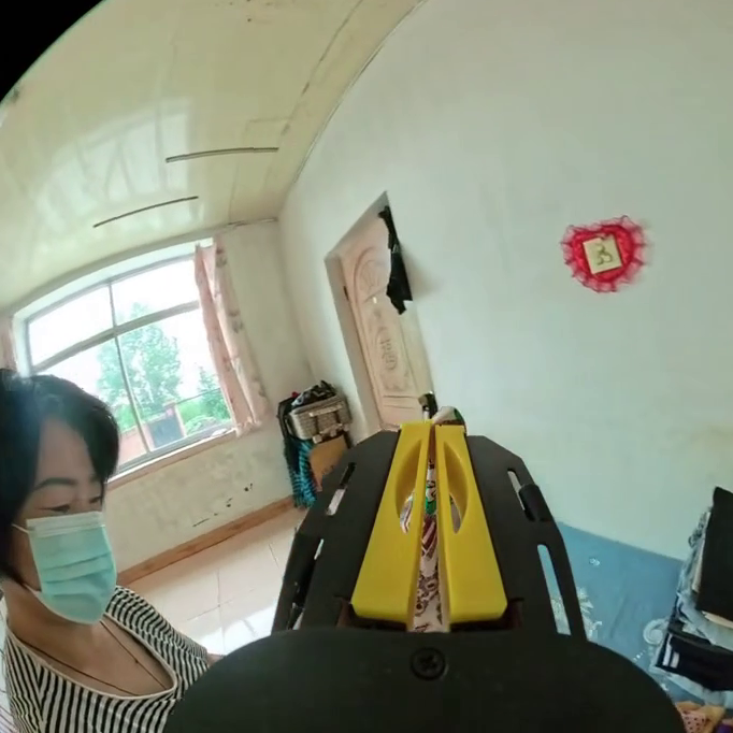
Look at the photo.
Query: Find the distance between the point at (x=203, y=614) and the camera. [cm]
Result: 164.8 centimetres
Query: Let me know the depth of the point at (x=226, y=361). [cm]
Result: 283.3 centimetres
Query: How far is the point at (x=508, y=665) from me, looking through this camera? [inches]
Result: 1.2 inches
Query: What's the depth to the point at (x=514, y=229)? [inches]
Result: 35.6 inches
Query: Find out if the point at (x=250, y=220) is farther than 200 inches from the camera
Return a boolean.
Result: False
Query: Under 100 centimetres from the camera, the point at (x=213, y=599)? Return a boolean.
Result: False
